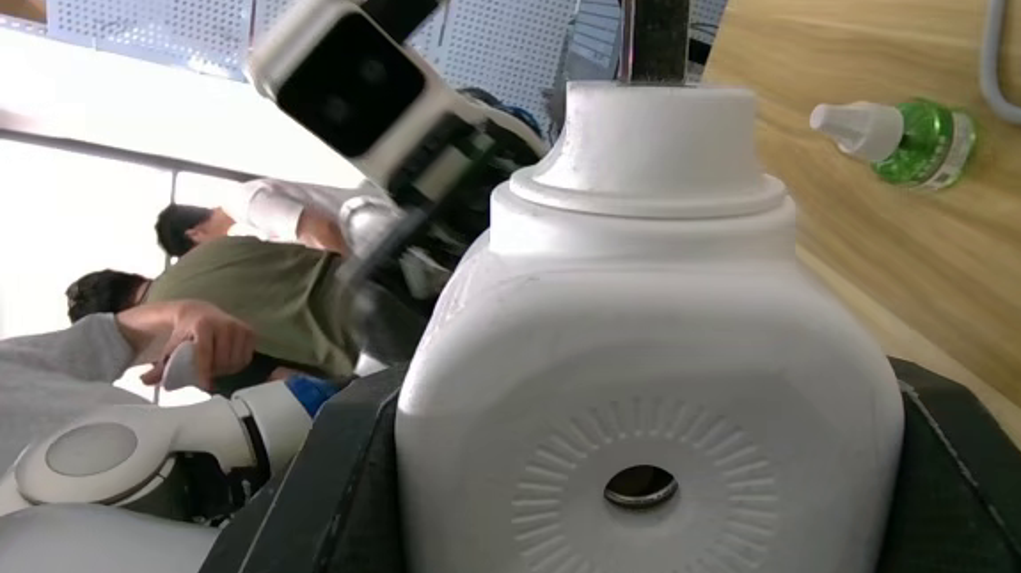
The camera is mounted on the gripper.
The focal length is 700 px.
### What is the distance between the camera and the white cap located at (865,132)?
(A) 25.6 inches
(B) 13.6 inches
B

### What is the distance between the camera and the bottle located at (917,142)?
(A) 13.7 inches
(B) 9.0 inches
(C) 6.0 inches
A

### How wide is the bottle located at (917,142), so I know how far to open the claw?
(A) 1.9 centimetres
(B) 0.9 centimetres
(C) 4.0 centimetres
C

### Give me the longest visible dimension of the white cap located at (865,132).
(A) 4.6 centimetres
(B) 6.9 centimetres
A

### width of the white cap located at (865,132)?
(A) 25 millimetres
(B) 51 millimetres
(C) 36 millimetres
A

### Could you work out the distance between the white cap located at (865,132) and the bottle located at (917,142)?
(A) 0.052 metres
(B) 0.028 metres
B

